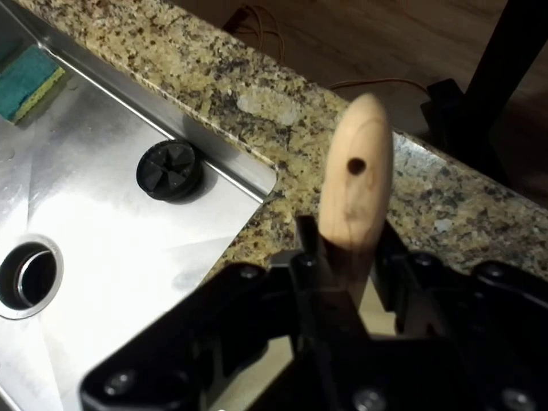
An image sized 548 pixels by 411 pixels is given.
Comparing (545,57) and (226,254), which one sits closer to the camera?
(226,254)

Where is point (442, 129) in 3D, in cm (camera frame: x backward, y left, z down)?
(-117.7, -46.9, -21.2)

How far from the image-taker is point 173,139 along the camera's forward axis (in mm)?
570

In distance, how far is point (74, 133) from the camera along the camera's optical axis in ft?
1.997

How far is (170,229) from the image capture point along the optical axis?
1.779 ft

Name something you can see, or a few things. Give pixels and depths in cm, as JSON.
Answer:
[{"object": "steel sink", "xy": [101, 240], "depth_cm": 55.5}, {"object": "sponge", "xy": [24, 83], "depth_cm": 62.0}, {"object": "cooking stick", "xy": [358, 172], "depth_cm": 13.5}, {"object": "black stopper", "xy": [169, 170], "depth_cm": 53.4}]

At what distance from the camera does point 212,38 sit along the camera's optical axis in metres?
0.419

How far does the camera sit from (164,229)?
21.40 inches

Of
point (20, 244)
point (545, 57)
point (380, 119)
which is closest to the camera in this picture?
point (380, 119)

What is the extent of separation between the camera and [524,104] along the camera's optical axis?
1.214m

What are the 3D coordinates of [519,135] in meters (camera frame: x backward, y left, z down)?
(-1.192, -0.692, -0.199)

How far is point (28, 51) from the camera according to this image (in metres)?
0.635

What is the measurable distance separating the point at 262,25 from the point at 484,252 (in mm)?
1293

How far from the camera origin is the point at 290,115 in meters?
0.379

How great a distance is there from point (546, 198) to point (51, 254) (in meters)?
1.180

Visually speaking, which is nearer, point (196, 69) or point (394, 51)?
point (196, 69)

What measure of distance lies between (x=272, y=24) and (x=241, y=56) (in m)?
1.117

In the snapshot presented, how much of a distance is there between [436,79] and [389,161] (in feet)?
4.184
